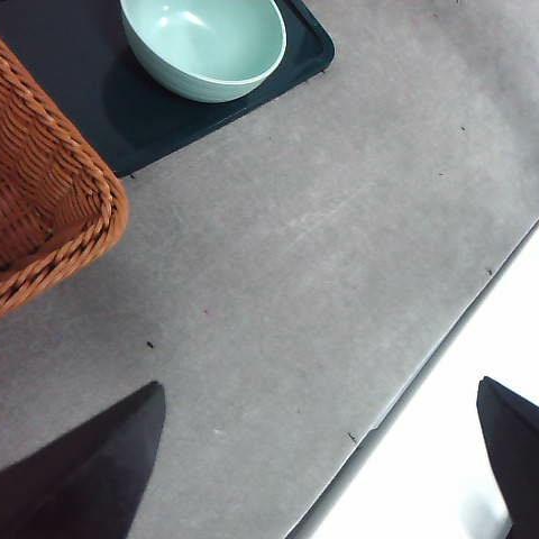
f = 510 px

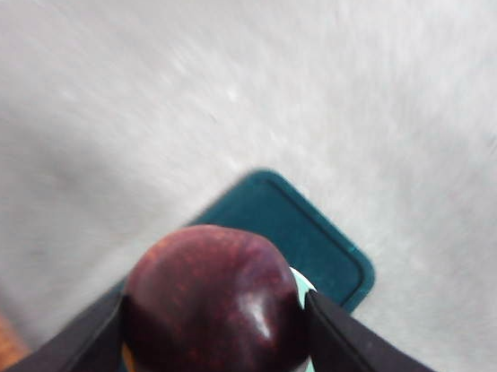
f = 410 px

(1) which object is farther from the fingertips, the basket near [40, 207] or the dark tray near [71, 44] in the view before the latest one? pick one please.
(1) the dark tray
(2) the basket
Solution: 1
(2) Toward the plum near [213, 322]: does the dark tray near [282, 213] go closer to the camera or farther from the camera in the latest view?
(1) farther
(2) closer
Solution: 2
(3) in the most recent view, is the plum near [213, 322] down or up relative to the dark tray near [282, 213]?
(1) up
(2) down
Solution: 2
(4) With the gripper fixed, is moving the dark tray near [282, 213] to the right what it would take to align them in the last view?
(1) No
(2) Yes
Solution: 1
